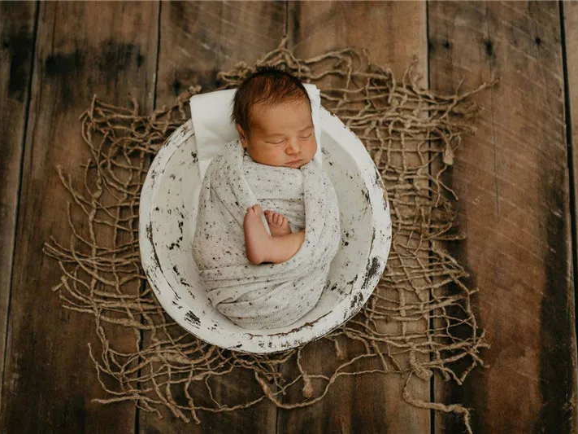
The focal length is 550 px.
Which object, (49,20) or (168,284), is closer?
(168,284)

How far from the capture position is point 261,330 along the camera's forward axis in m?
0.95

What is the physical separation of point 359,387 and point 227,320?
30 cm

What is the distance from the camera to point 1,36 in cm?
119

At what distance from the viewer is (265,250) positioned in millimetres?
891

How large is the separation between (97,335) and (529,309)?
2.80 feet

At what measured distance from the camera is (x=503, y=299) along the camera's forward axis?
109 centimetres

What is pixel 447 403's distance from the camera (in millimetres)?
1060

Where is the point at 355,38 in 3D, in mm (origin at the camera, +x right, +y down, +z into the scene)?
(143, -383, 1181)

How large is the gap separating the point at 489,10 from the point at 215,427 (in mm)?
1034

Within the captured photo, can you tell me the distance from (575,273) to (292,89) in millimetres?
682

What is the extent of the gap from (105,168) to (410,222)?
2.07 feet

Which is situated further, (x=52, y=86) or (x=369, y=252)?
(x=52, y=86)

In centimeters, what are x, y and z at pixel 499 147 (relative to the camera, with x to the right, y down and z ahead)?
(43, -14, 114)

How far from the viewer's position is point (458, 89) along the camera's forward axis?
1.16 metres

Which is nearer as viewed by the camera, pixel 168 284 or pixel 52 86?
pixel 168 284

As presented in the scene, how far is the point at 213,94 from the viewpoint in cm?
100

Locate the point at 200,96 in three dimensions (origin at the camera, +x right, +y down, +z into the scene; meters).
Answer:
(-0.16, -0.22, 1.00)

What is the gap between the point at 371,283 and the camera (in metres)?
0.94

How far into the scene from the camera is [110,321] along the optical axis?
106 cm

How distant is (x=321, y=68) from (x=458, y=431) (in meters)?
0.78
